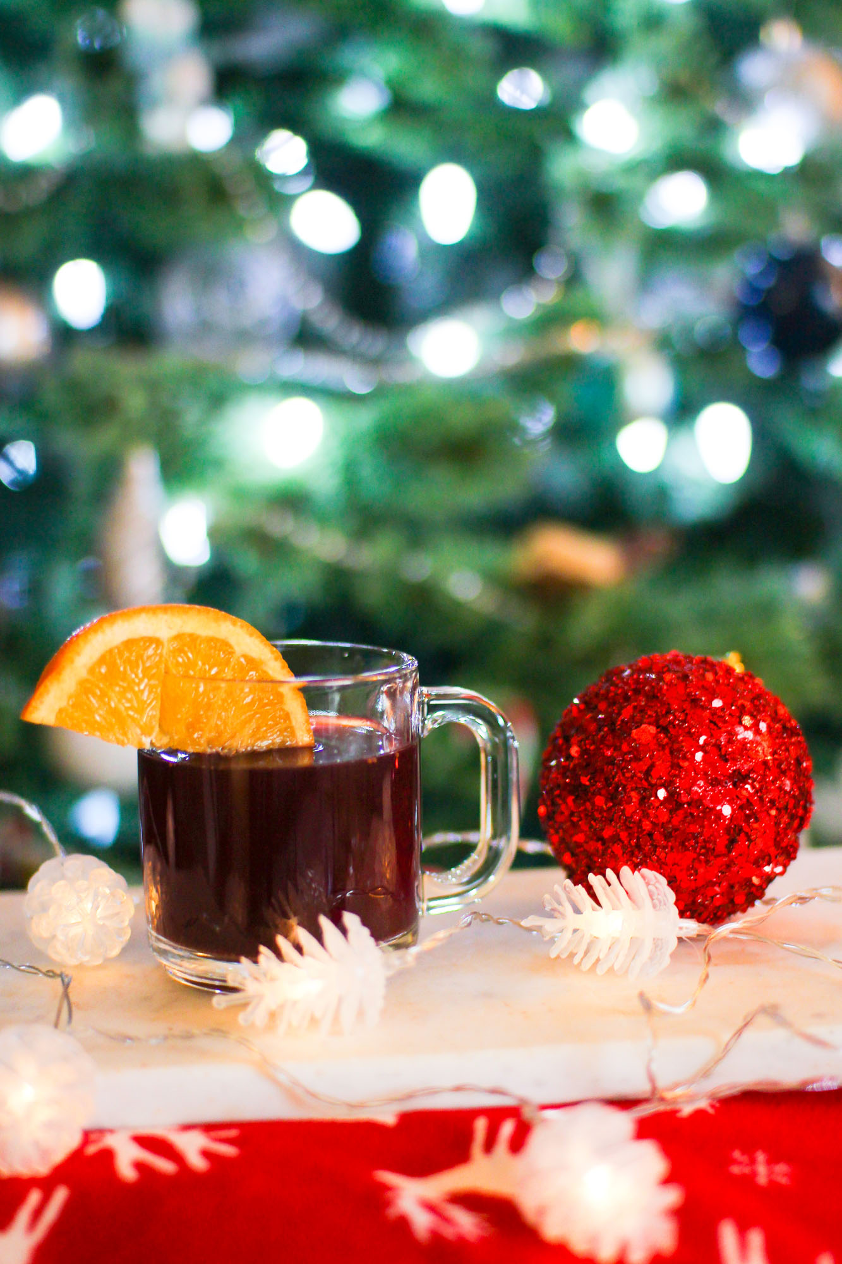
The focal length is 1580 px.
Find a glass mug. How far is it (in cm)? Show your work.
Location: (316, 815)
Endpoints: (146, 902), (502, 717)
Size in the image = √((502 − 146)² + (902 − 717)²) = 401 px
Real size ≈ 11.1 cm
Depth = focal length × real size / size in the image = 1580 × 11.1 / 401 = 43.7 cm
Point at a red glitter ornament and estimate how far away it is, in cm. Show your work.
Location: (678, 781)
Endpoints: (549, 743), (806, 821)
Size in the image = √((806 − 549)² + (821 − 743)²) = 269 px
Real size ≈ 7.7 cm
Depth = focal length × real size / size in the image = 1580 × 7.7 / 269 = 45.2 cm
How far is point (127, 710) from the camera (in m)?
0.442
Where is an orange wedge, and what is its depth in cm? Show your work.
Location: (174, 684)
Endpoints: (42, 674), (302, 696)
Size in the image = √((302 − 42)² + (696 − 674)²) = 261 px
Real size ≈ 7.2 cm
Depth = focal length × real size / size in the image = 1580 × 7.2 / 261 = 43.6 cm
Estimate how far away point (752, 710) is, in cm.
45.6
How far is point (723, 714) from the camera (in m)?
0.451
